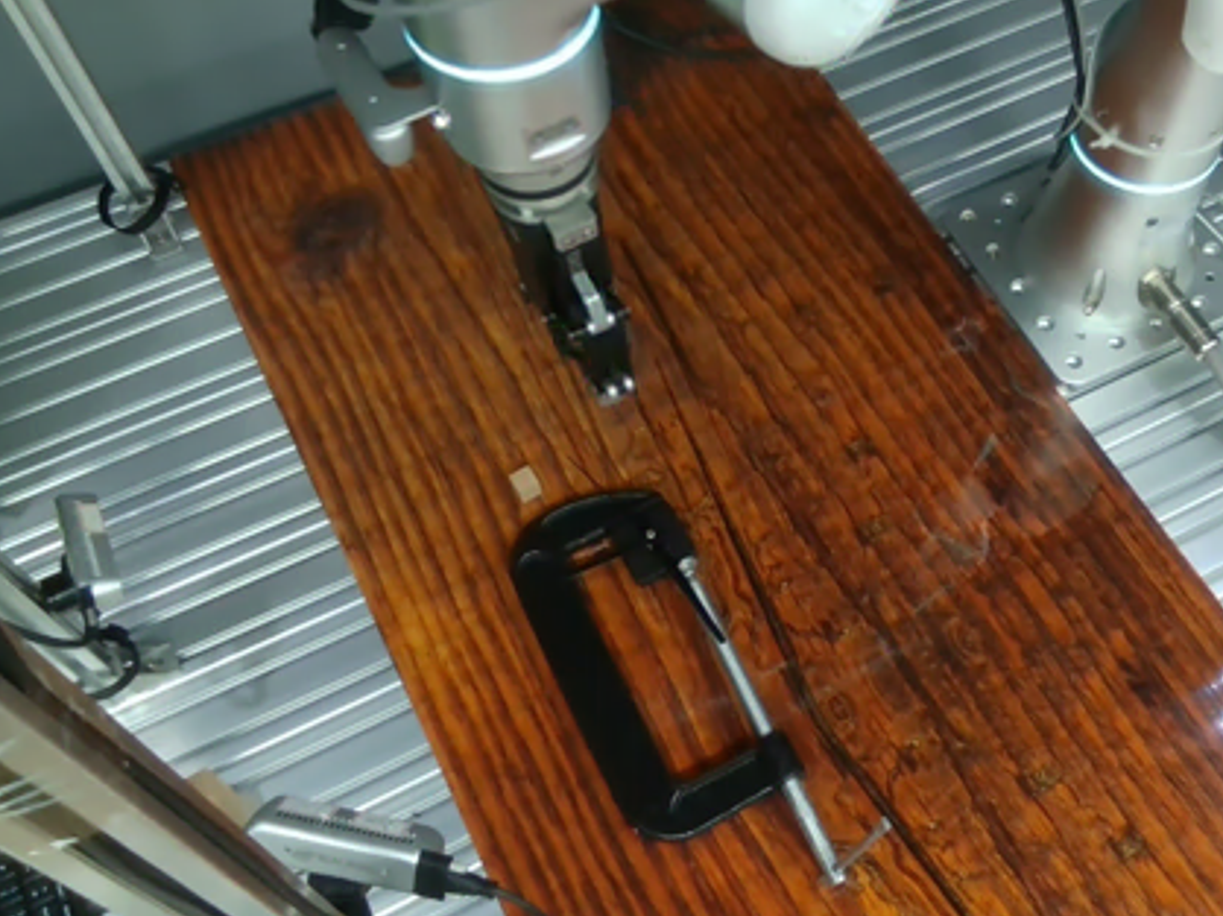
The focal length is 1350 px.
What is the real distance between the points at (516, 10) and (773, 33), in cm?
12.7
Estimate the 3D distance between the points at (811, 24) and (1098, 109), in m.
0.477
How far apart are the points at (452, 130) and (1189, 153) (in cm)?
58.8
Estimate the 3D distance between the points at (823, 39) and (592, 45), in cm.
14.8
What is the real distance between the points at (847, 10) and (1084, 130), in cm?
48.5
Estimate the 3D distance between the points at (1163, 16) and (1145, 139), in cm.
11.2
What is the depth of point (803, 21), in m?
0.630
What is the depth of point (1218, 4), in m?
0.898
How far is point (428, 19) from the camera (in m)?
0.658
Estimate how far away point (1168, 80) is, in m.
0.982
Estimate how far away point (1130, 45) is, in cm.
98.4
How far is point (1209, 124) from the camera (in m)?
1.025
